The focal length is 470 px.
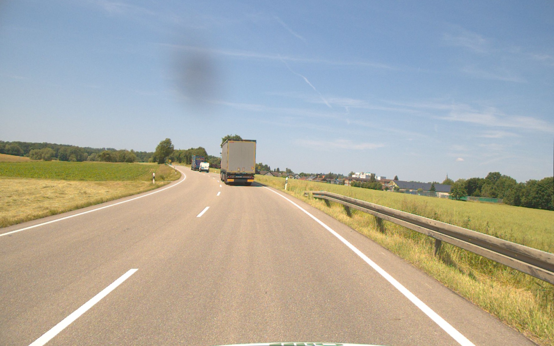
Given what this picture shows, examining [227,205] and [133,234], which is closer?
[133,234]

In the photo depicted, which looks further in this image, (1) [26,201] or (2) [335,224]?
(1) [26,201]

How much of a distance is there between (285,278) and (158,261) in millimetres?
2413

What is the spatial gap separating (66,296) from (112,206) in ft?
43.2

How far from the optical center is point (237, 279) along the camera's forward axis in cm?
660

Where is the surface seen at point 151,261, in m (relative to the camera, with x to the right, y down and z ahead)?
(-2.20, 1.47, 7.87)

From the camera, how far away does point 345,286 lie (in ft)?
20.3

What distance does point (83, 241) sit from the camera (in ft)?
32.4

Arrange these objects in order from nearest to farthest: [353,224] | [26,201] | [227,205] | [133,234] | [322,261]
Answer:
1. [322,261]
2. [133,234]
3. [353,224]
4. [227,205]
5. [26,201]

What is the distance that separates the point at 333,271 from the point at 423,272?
137cm

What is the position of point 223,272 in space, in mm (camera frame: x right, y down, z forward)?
(-878, 1479, 7051)

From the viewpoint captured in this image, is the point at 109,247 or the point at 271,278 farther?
the point at 109,247

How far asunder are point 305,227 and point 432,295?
699 cm

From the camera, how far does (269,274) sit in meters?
7.00

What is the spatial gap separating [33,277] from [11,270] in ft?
2.43

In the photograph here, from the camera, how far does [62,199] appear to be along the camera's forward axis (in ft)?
99.7

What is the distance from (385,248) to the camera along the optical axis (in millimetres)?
9418

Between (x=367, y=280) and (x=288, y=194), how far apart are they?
23.0m

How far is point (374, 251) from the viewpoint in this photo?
8929 mm

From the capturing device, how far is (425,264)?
7.80 meters

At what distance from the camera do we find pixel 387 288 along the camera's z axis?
241 inches

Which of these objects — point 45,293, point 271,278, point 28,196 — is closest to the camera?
point 45,293

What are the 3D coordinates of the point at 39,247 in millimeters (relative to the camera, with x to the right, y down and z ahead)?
(-4744, 1438, 9130)
